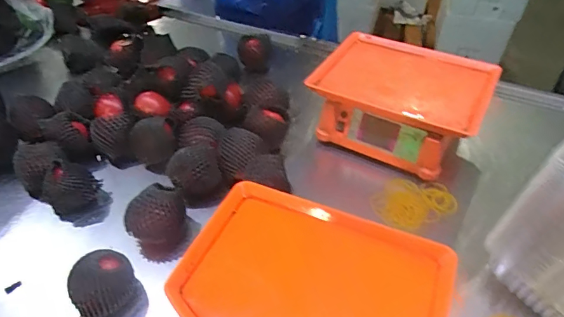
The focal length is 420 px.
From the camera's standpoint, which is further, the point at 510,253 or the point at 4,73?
the point at 4,73

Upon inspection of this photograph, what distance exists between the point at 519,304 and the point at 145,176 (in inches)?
25.66

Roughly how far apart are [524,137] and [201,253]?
654 millimetres

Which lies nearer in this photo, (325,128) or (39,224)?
(39,224)

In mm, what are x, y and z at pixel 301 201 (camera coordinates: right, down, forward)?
(26, 56, 559)

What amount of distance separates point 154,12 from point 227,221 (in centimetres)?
94.5

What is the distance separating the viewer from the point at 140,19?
4.259 feet

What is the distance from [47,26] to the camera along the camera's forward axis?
1.226m

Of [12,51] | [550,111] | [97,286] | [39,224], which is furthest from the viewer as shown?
[12,51]

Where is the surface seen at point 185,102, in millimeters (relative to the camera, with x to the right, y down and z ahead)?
(-182, -106, 803)

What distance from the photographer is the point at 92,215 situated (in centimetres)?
72.2

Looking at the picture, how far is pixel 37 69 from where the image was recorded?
1.171 m

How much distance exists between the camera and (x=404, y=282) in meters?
0.490

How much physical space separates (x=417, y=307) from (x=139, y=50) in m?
0.839

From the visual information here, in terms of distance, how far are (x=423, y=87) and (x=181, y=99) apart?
46.8 cm

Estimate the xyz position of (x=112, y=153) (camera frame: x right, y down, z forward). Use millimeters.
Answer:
(-326, -10, 819)

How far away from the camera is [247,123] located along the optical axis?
0.802 metres

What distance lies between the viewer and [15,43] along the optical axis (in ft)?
3.960

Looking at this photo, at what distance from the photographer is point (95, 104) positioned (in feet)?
2.834

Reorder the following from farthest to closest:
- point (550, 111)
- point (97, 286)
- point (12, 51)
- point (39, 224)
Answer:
point (12, 51), point (550, 111), point (39, 224), point (97, 286)

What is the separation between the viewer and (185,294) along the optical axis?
0.471 m

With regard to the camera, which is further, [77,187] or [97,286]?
[77,187]
